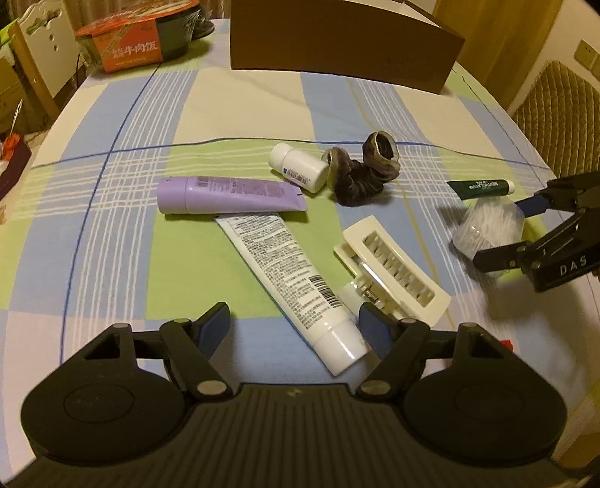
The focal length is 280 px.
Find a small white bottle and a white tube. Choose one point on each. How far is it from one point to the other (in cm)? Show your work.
Small white bottle: at (297, 167), depth ≈ 21.8 cm
White tube: at (284, 277), depth ≈ 16.9 cm
Difference across the image ≈ 8.1 cm
Depth difference = 21.8 - 16.9 = 4.9 cm
Straight-line distance = √(difference across the image² + depth difference²) = √(8.1² + 4.9²) = 9.5 cm
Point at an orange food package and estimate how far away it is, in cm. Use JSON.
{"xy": [127, 49], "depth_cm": 28.5}
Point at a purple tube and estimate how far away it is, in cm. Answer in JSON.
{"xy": [228, 195], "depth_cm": 19.4}
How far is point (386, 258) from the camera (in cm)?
18.0
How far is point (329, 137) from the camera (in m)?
0.275
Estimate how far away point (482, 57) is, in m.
0.596
